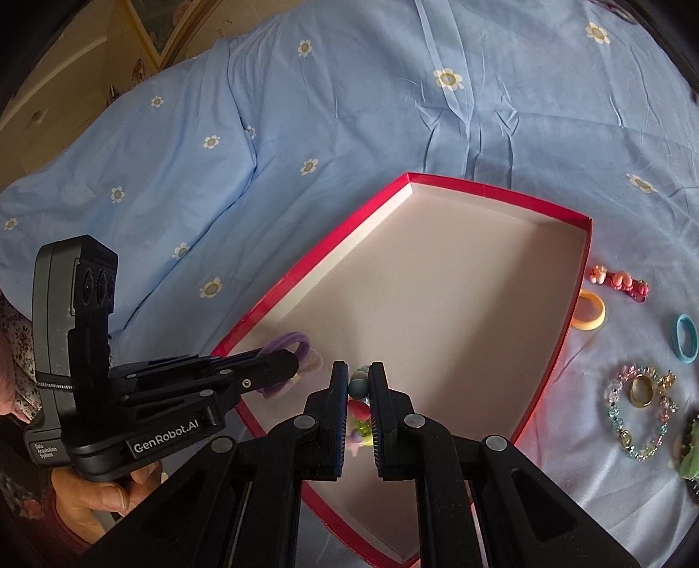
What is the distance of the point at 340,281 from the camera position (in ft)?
0.81

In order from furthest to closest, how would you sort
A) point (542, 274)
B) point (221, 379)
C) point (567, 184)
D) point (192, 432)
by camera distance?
1. point (567, 184)
2. point (542, 274)
3. point (221, 379)
4. point (192, 432)

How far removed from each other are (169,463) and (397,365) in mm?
261

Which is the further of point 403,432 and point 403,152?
point 403,152

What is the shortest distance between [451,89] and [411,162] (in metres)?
0.15

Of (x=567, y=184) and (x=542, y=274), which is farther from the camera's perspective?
(x=567, y=184)

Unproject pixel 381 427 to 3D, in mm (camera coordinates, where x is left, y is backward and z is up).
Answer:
(-8, -79, -40)

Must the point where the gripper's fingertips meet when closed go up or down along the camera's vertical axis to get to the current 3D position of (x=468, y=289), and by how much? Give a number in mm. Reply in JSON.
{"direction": "up", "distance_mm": 45}

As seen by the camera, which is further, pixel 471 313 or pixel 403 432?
pixel 471 313

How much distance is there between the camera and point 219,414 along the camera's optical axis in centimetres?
10.2

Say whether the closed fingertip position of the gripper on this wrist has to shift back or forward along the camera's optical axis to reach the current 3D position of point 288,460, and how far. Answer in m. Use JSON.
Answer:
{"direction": "back", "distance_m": 0.067}

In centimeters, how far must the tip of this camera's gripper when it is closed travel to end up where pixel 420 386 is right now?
5.6

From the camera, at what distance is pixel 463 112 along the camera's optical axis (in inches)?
12.54

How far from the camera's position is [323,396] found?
96 mm

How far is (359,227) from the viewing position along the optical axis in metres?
0.27

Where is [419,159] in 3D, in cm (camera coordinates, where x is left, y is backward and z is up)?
(-10.0, -37.2, 22.0)

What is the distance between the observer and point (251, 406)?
197mm

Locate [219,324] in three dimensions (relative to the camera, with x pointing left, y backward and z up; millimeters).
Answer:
(173, -313, -31)

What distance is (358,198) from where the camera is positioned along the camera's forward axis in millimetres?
367

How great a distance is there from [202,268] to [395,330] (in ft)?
1.36

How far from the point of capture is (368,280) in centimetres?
23.7

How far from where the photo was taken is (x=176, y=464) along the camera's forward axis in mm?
194

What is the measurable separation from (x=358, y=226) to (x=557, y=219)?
0.20 metres

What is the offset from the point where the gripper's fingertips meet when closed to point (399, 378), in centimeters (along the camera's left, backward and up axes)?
(-2.8, -4.2, -1.5)

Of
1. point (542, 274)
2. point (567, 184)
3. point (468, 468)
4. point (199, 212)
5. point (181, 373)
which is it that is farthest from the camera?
point (199, 212)

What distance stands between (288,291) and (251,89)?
2.180 ft

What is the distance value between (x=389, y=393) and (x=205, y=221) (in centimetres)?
63.8
